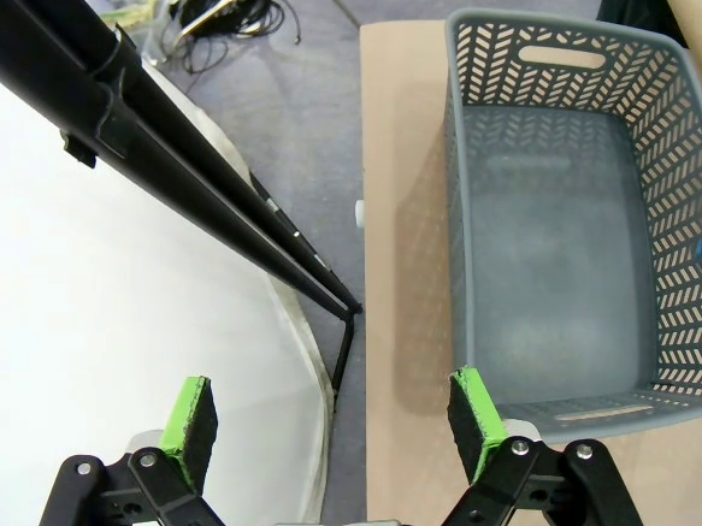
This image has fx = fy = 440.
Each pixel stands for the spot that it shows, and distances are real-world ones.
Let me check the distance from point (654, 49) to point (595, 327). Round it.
around 26cm

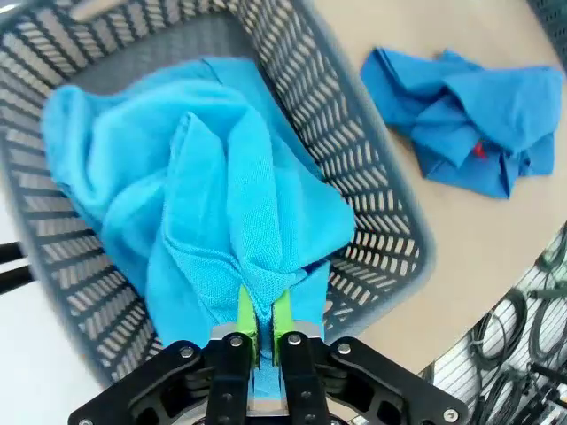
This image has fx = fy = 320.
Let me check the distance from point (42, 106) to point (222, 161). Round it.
around 19cm

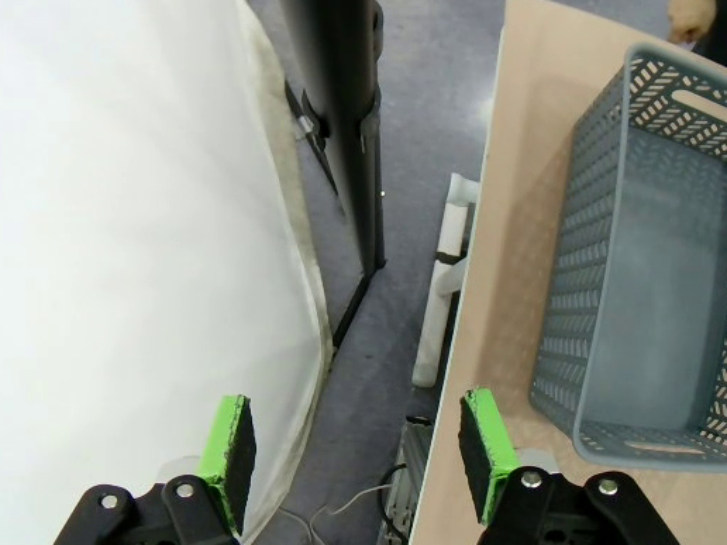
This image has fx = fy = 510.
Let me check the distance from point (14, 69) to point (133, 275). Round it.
around 21cm

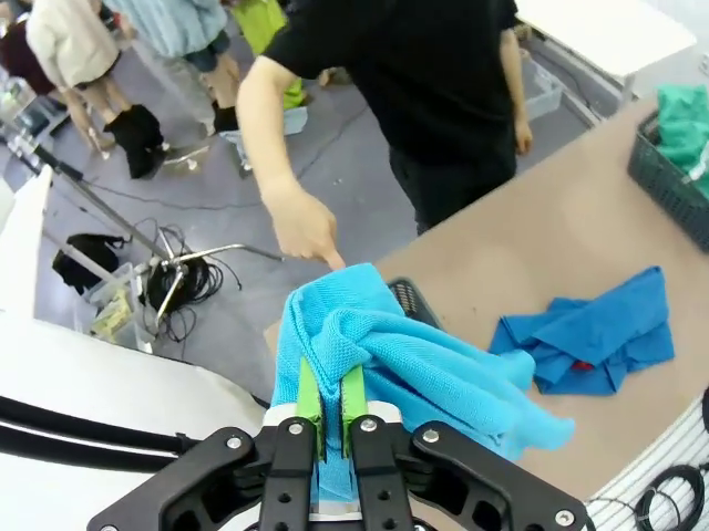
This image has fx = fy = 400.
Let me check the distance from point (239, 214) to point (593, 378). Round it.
around 195cm

